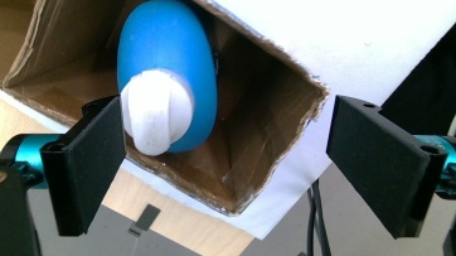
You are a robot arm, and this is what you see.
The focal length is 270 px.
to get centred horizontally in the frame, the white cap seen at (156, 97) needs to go right.
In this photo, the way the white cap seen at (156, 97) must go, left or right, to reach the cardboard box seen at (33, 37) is left.
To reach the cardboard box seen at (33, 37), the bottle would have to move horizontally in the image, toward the left.
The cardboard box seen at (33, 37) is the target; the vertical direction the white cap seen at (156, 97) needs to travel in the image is up.
